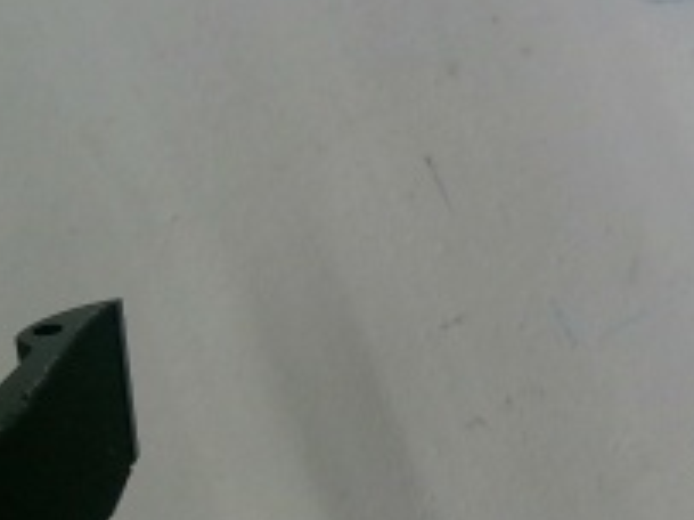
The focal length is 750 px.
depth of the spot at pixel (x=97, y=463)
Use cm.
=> approx. 8.9cm
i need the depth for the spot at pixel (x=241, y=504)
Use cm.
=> approx. 19.1cm
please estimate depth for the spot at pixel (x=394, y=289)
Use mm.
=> approx. 201mm
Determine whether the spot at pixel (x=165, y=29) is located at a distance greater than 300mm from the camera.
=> no
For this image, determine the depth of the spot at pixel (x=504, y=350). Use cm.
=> approx. 20.0cm
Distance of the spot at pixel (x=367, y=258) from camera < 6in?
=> no
